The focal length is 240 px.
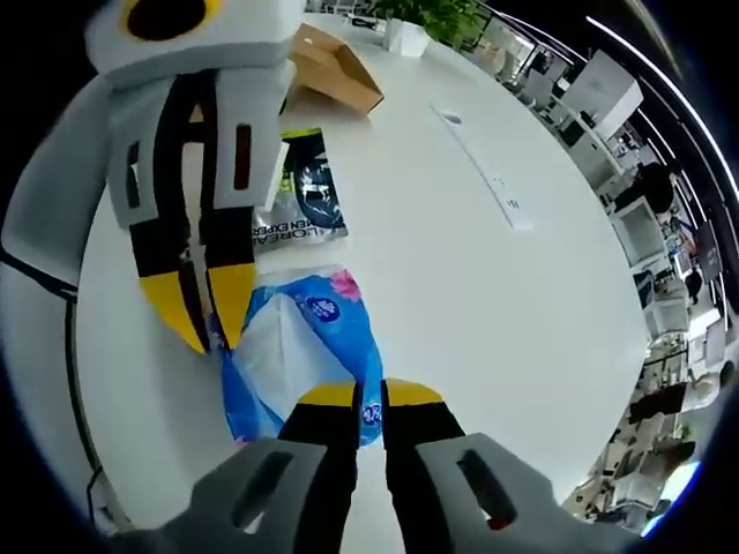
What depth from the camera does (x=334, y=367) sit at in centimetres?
12.8

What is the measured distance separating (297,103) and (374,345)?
364 millimetres

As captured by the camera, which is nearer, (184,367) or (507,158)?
(184,367)

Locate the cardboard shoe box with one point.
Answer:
[329,64]

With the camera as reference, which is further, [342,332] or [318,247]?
[318,247]

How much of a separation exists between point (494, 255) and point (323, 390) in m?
0.247

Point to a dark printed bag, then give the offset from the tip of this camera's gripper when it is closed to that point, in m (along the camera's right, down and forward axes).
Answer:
[303,191], offset (-0.079, -0.137, 0.100)

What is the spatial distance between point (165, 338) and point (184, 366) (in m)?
0.031

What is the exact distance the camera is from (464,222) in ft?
0.879

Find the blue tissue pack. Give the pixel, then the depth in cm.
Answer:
(303, 352), 12.7 cm

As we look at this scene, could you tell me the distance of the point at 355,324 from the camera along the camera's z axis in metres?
0.146

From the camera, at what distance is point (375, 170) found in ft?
0.878

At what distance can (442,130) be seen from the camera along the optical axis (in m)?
0.348

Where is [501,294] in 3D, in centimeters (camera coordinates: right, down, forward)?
(14.4, 2.4, 24.0)

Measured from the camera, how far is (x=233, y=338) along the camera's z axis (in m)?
0.100

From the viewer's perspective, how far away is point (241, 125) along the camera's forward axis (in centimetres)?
6.9

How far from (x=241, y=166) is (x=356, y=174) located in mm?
196

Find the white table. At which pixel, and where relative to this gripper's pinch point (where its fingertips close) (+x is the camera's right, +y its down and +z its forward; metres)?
[485, 300], offset (0.108, -0.027, 0.105)

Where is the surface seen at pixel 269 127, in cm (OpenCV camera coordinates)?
(-3.8, -5.5, 7.5)

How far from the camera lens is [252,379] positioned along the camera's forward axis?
0.368ft

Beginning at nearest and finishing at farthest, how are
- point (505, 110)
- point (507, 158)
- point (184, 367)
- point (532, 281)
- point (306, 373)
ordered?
point (306, 373)
point (184, 367)
point (532, 281)
point (507, 158)
point (505, 110)
